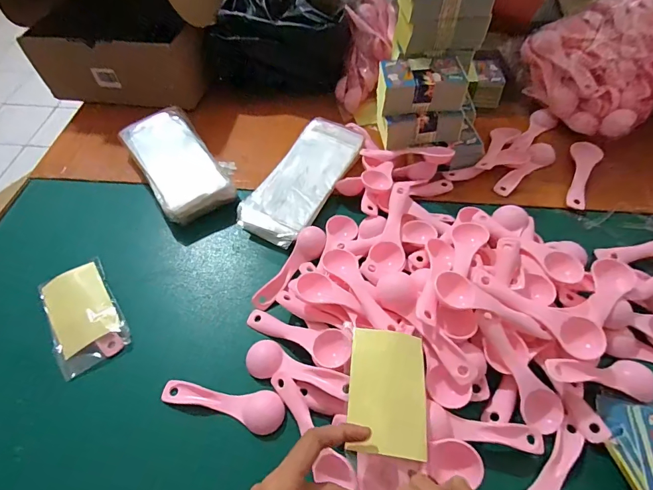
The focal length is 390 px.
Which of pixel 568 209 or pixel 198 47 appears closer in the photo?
pixel 568 209

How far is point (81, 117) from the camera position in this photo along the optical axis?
23.22 inches

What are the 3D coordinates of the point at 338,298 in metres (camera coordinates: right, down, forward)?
(0.010, 0.051, 0.370)

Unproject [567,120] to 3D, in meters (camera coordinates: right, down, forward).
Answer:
(0.332, -0.172, 0.560)

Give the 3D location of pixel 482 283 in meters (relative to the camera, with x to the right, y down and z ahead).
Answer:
(0.145, 0.036, 0.375)

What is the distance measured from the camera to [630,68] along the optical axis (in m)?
0.525

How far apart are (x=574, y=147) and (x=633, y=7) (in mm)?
218

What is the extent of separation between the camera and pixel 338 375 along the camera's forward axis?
34.2 cm

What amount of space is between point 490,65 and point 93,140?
0.598m

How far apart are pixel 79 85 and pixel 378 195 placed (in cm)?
49.9

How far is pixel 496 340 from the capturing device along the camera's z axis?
0.347 meters

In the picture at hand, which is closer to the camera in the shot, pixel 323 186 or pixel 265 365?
pixel 265 365

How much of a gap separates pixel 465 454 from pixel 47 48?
710 millimetres

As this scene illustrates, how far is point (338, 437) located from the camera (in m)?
0.263

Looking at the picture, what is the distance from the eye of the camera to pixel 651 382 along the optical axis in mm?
355

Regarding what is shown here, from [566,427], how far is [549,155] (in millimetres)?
331

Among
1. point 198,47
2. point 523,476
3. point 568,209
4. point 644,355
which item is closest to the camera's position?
point 523,476

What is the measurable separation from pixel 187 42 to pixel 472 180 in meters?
0.440

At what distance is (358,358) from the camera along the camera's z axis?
312 mm

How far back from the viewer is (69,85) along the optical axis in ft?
1.902

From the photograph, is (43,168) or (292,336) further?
(43,168)

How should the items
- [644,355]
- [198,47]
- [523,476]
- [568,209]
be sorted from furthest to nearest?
1. [198,47]
2. [568,209]
3. [644,355]
4. [523,476]

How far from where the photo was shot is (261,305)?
40.0 centimetres
